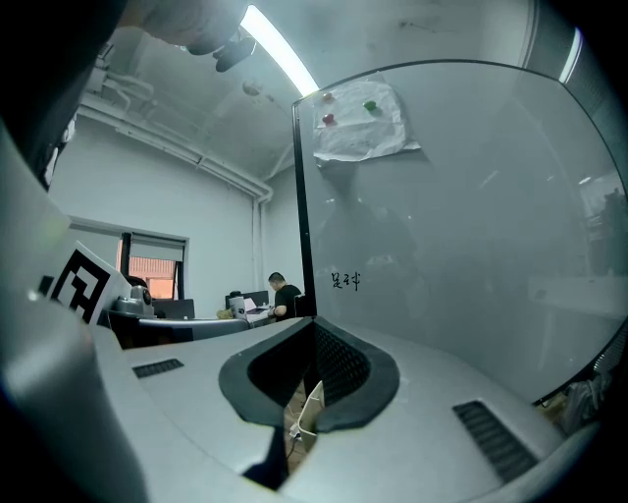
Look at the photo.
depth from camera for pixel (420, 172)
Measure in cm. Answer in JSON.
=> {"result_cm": 19.4}
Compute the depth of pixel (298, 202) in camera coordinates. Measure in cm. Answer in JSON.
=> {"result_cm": 29.5}
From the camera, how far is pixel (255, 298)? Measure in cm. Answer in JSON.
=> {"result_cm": 227.3}
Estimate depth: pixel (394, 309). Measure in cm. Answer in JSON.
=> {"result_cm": 19.6}
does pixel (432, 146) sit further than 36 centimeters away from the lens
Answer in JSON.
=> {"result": false}
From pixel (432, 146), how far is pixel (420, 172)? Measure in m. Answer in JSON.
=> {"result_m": 0.062}
